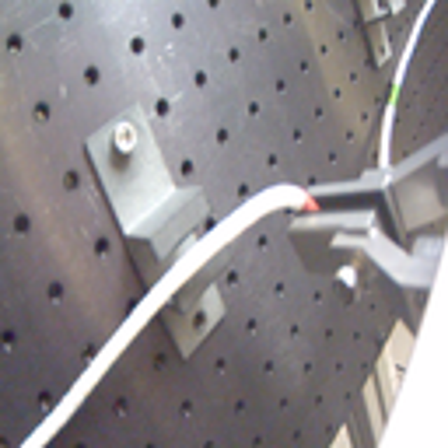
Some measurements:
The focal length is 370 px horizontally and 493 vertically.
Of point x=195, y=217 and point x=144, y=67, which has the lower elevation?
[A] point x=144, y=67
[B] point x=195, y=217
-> A
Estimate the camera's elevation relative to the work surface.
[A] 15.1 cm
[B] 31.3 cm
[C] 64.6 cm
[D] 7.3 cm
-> A
